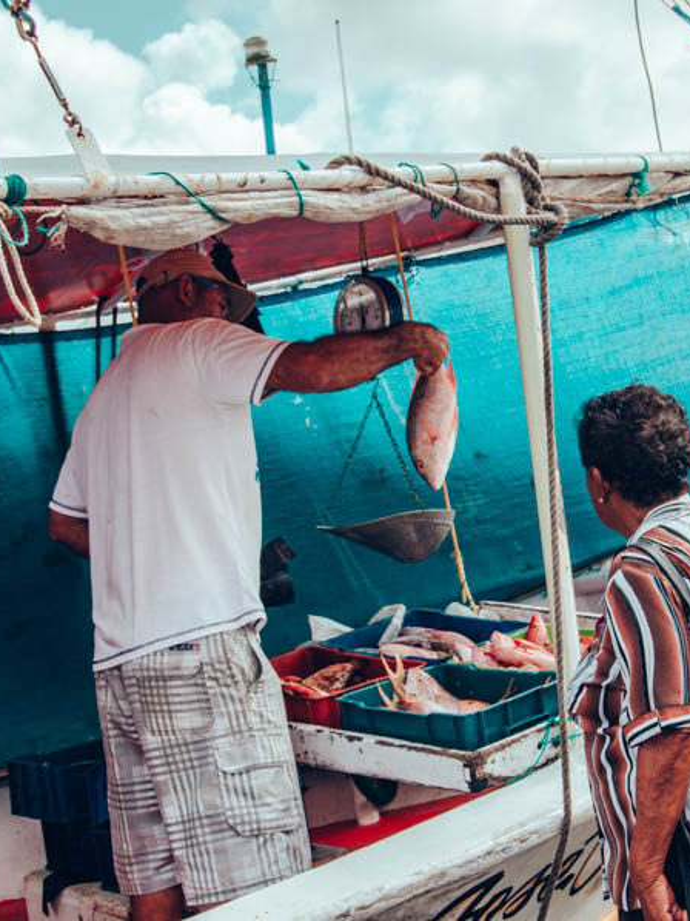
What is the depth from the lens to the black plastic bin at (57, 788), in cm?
331.1
